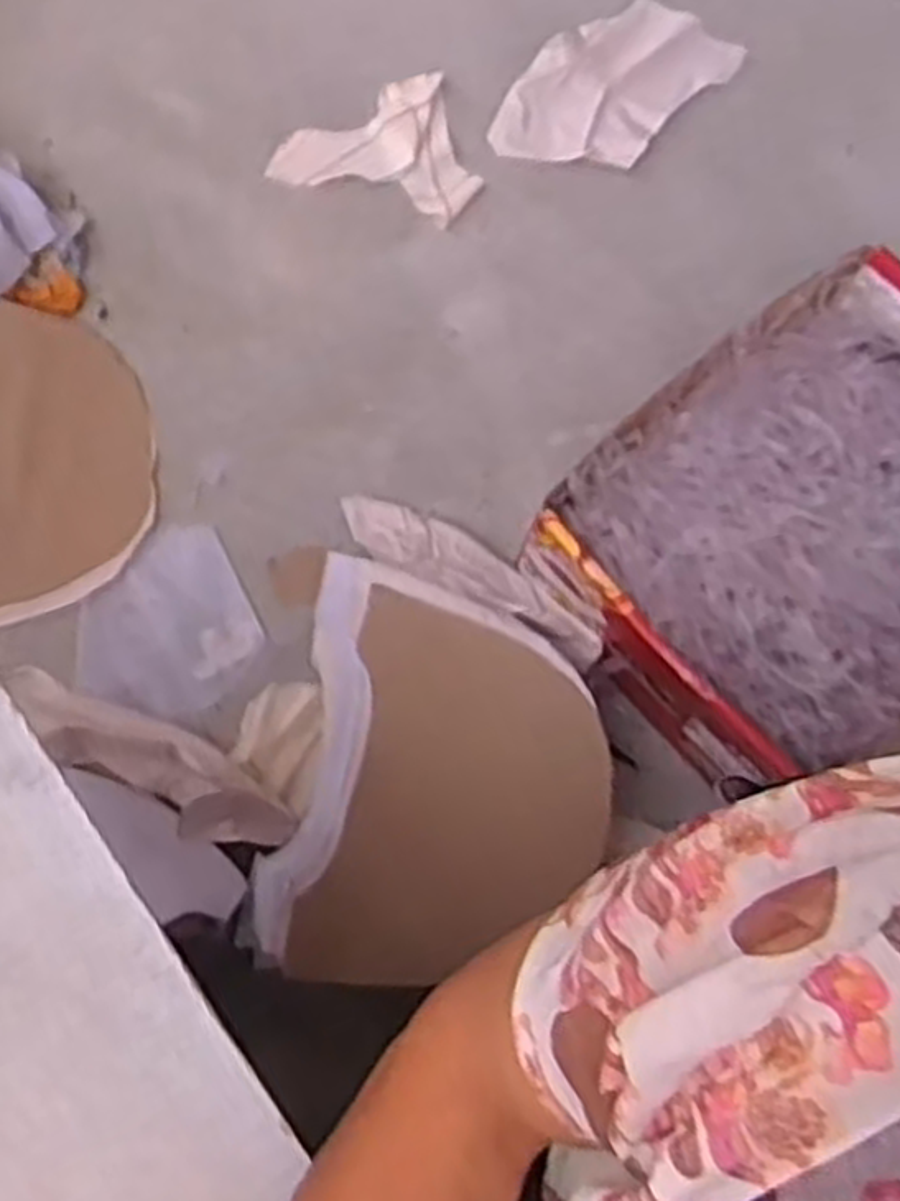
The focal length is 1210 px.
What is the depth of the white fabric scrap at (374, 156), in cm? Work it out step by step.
Opposite edges: (266, 176), (481, 178)
Real size ≈ 20.3 cm
Size in pixels = √((481 − 266)² + (178 − 176)²) = 215 px
Depth = focal length × real size / size in pixels = 1210 × 20.3 / 215 = 114.2 cm
